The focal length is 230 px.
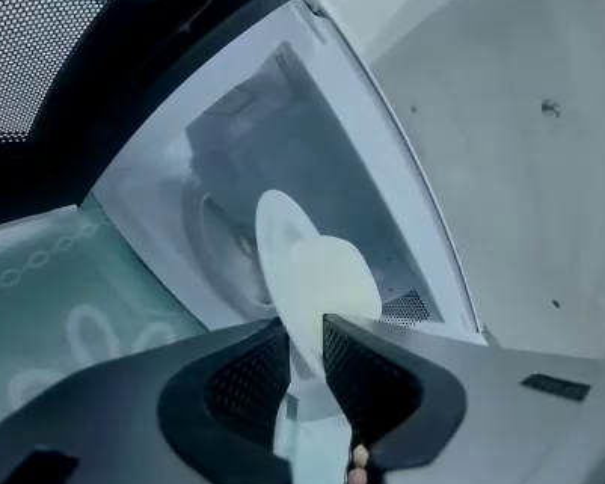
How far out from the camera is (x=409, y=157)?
13.7 cm

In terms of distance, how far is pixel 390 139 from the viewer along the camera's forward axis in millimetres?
132

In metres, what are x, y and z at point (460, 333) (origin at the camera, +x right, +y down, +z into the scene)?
(0.167, 0.102, 0.211)

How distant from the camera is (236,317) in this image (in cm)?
22.1

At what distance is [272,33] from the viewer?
0.104 meters

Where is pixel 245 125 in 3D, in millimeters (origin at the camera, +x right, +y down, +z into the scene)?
(-95, -188, 335)

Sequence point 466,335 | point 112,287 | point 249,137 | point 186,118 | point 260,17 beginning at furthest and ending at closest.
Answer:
point 249,137
point 466,335
point 112,287
point 186,118
point 260,17

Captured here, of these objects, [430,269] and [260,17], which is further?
[430,269]

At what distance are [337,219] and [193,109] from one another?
1.118 ft

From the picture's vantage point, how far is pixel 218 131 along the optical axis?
29.6cm

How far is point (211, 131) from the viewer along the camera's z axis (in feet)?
0.918

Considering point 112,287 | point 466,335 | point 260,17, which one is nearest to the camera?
point 260,17

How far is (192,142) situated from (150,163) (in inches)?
4.31

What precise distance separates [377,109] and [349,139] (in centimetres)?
2.7

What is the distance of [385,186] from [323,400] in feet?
0.825

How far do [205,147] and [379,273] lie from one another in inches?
12.14

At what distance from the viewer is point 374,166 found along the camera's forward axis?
0.466 ft

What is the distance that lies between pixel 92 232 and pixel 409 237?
266 mm

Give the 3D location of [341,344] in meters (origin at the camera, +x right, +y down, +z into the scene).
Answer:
(0.016, 0.043, 0.091)

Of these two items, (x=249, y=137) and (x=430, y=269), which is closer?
(x=430, y=269)

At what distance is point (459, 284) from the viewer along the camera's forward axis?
185 millimetres

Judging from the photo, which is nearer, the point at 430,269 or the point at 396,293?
the point at 430,269

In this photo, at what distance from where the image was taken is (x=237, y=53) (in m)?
0.112
